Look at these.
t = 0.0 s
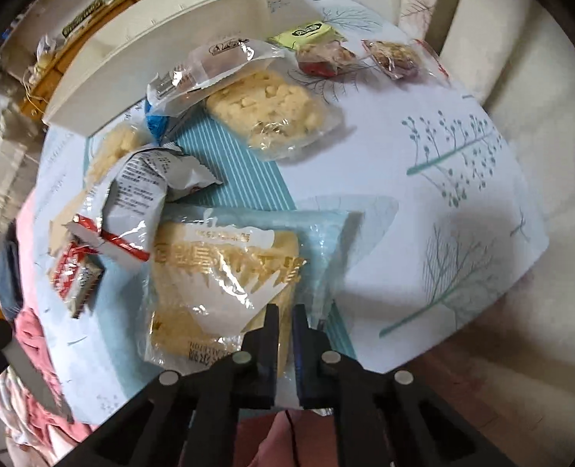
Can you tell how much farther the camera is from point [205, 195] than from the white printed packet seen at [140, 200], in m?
0.058
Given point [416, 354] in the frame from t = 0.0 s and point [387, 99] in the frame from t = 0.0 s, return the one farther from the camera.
point [387, 99] in the frame from t = 0.0 s
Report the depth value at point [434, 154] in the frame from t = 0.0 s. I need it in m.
0.196
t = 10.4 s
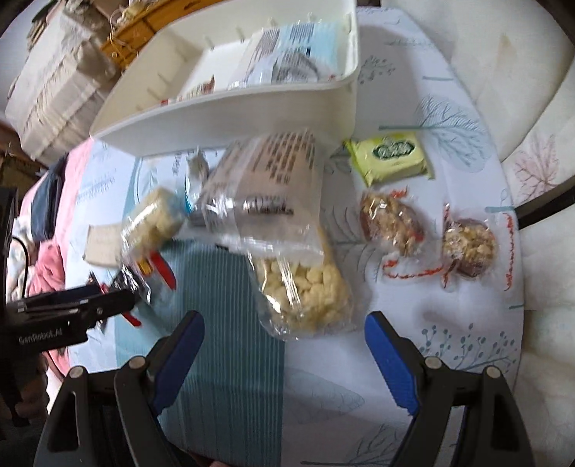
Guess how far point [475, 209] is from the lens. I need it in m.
0.160
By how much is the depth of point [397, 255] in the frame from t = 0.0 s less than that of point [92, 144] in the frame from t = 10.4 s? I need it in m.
0.178
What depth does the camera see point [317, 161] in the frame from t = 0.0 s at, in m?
0.212
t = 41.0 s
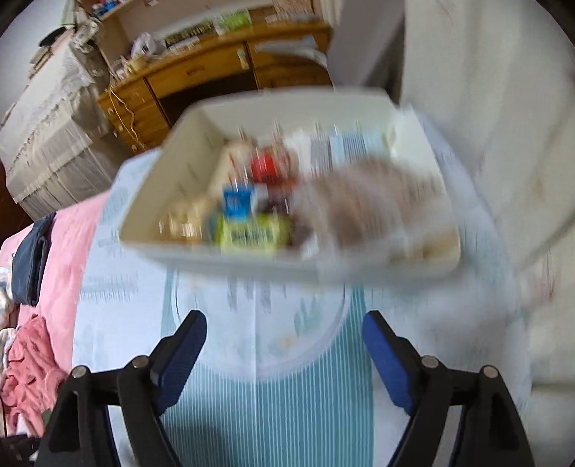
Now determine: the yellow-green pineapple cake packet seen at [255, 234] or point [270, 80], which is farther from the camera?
point [270, 80]
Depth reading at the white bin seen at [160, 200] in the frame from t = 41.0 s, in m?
0.266
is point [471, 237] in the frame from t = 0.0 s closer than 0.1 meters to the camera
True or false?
False.
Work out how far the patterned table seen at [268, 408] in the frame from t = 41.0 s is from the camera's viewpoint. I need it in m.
0.180
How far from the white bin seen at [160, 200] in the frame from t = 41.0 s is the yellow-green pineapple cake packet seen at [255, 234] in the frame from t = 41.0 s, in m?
0.140
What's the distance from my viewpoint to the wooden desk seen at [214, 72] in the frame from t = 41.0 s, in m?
0.829
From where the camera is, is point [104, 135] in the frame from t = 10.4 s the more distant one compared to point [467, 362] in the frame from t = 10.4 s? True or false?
True.
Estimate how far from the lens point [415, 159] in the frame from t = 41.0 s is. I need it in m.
0.232
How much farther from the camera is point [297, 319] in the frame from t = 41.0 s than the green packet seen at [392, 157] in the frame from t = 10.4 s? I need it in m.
0.049
